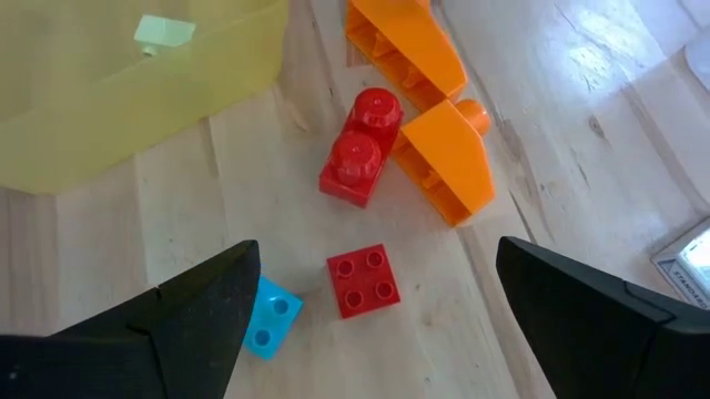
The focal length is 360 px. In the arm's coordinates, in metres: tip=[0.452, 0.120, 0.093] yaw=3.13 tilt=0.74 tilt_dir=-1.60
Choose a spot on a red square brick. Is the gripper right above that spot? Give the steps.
Red square brick: pixel (364, 280)
Going straight down, the gripper lands at: (370, 292)
Gap right in the picture ~ -0.003 m
Gap up in the picture ~ 0.006 m
Picture right, in the arm's axes = (cos(yaw), sin(yaw)) = (cos(3.13), sin(3.13)) = (-1.000, 0.012)
Picture up, in the arm's axes = (-sin(yaw), cos(yaw)) = (-0.012, -1.000)
Move = gap right * picture right + gap up * picture up = -0.003 * (-1.000, 0.012) + 0.006 * (-0.012, -1.000) = (0.003, -0.006) m
Goal = tip + move = (0.452, 0.120) + (0.003, -0.006) = (0.455, 0.114) m
Length of the move = sqrt(0.003**2 + (-0.006)**2) = 0.007 m
Lined up (within 0.02 m)? 0.007 < 0.02, so yes
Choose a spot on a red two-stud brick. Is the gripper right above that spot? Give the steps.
Red two-stud brick: pixel (359, 150)
Going straight down, the gripper lands at: (370, 292)
Gap right in the picture ~ -0.006 m
Gap up in the picture ~ 0.071 m
Picture right, in the arm's axes = (cos(yaw), sin(yaw)) = (cos(3.13), sin(3.13)) = (-1.000, 0.012)
Picture up, in the arm's axes = (-sin(yaw), cos(yaw)) = (-0.012, -1.000)
Move = gap right * picture right + gap up * picture up = -0.006 * (-1.000, 0.012) + 0.071 * (-0.012, -1.000) = (0.005, -0.071) m
Goal = tip + move = (0.452, 0.120) + (0.005, -0.071) = (0.457, 0.049) m
Length of the move = sqrt(0.005**2 + (-0.071)**2) = 0.071 m
Lined up (within 0.02 m)? 0.071 >= 0.02, so no
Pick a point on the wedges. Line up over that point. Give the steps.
Wedges: pixel (432, 122)
Going straight down, the gripper lands at: (370, 292)
Gap right in the picture ~ 0.036 m
Gap up in the picture ~ 0.094 m
Picture right, in the arm's axes = (cos(yaw), sin(yaw)) = (cos(3.13), sin(3.13)) = (-1.000, 0.012)
Picture up, in the arm's axes = (-sin(yaw), cos(yaw)) = (-0.012, -1.000)
Move = gap right * picture right + gap up * picture up = 0.036 * (-1.000, 0.012) + 0.094 * (-0.012, -1.000) = (-0.037, -0.094) m
Goal = tip + move = (0.452, 0.120) + (-0.037, -0.094) = (0.415, 0.026) m
Length of the move = sqrt((-0.037)**2 + (-0.094)**2) = 0.101 m
Lined up already (within 0.02 m)? 0.101 >= 0.02, so no
